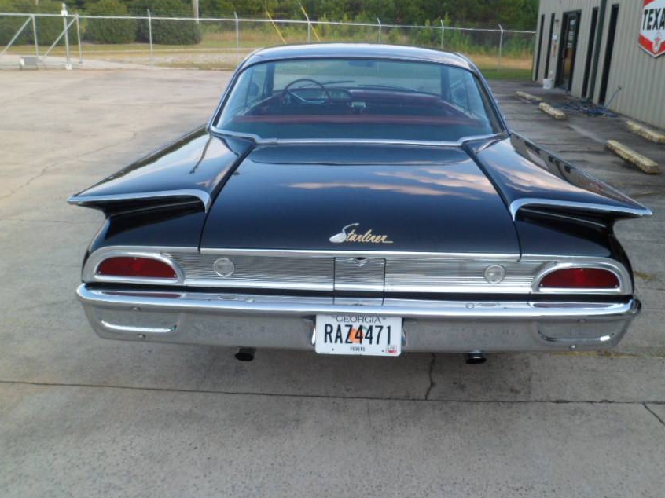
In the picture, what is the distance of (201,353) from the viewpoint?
3475mm

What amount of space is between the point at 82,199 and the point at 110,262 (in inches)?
10.6

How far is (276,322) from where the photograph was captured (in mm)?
2535

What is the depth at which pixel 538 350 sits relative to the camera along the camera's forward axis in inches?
102

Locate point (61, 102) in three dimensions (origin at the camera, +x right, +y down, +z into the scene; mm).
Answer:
(-5553, -3012, 13637)

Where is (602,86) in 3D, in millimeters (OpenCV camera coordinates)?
(6232, -3745, 14883)

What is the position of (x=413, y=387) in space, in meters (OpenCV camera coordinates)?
(0.38, 0.66, 3.12)

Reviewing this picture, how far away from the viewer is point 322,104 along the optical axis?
3820 millimetres

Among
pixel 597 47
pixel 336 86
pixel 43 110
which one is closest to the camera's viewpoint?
pixel 336 86

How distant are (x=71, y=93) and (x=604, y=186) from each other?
14.7 metres

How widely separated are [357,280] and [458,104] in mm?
1881

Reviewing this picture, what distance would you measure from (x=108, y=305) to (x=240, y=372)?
34.1 inches

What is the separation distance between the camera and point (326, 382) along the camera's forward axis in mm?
3157

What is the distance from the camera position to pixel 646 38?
12.1 meters

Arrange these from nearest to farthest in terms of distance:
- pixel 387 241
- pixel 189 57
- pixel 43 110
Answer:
pixel 387 241 < pixel 43 110 < pixel 189 57

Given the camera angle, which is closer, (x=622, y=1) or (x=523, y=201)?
(x=523, y=201)

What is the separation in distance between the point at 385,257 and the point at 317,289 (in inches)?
11.5

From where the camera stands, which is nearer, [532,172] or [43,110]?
[532,172]

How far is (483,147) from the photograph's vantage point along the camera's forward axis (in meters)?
3.43

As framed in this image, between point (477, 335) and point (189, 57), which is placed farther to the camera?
point (189, 57)

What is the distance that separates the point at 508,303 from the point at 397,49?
2.30 metres

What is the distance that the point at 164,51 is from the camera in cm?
3233

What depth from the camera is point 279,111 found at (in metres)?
3.75
